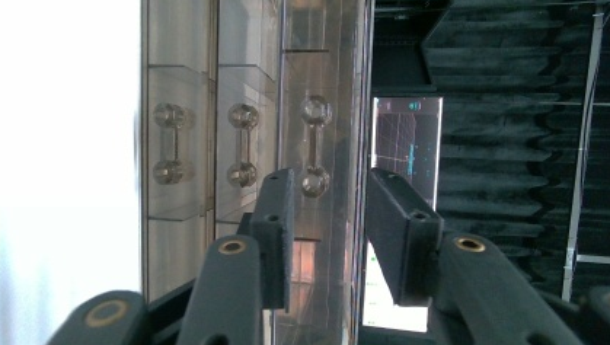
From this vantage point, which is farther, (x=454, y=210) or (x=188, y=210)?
(x=454, y=210)

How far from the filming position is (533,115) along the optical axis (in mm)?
1793

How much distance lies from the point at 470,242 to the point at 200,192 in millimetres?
113

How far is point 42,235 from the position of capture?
4.13 inches

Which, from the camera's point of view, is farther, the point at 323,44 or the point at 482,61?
the point at 482,61

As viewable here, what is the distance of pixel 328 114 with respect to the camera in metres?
0.117

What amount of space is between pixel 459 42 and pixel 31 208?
2101mm

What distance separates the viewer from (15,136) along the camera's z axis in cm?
9.5

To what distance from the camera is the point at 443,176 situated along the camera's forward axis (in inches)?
73.42

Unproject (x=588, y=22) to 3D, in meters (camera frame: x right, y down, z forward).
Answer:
(1.551, -0.820, 1.728)

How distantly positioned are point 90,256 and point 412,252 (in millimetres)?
122

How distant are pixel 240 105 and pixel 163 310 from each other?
3.20 inches

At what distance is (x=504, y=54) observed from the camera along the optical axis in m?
1.785

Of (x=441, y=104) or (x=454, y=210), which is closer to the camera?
(x=441, y=104)

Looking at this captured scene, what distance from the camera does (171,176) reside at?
0.474 ft

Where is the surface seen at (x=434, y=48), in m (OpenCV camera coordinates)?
(0.748, -0.715, 1.821)

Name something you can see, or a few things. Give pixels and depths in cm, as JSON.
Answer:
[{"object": "lit screen", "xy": [406, 146], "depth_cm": 155.6}]

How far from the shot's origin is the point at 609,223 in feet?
5.847
